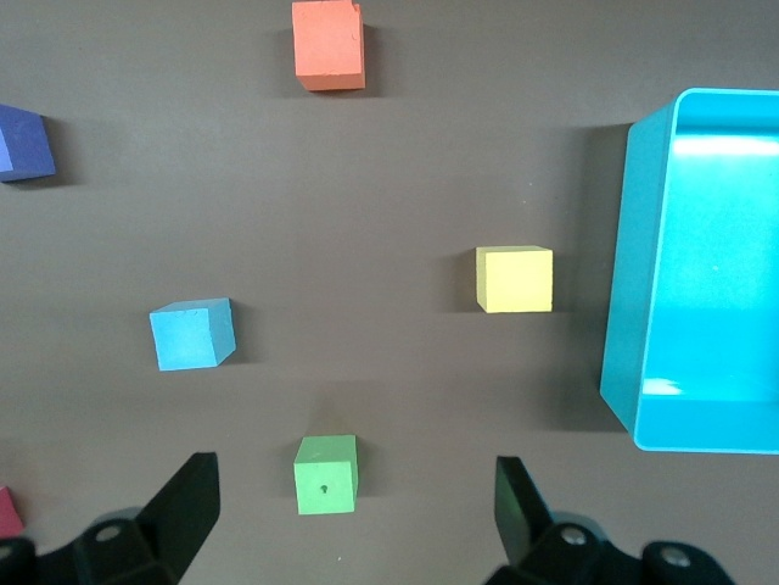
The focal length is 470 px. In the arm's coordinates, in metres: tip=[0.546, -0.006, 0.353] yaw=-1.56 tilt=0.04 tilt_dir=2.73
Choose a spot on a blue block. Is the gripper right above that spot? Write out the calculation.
Blue block: at (192, 329)
Spot straight below the gripper: (385, 297)
Error right in the image ≈ -0.191 m
Error up in the image ≈ -0.020 m
Image right, in the arm's axes = (cos(yaw), sin(yaw)) = (cos(-1.56), sin(-1.56)) = (0.011, -1.000)
Image up, in the arm's axes = (-sin(yaw), cos(yaw)) = (1.000, 0.011)
Move = error right · image right + error up · image up = -0.191 · (0.011, -1.000) + (-0.020) · (1.000, 0.011) = (-0.022, 0.191) m
Target = tip + move = (0.546, -0.006) + (-0.022, 0.191) = (0.524, 0.185) m
Distance to move = √((-0.022)² + 0.191²) = 0.192 m
Lined up (within 0.02 m)? 0.192 ≥ 0.02, so no
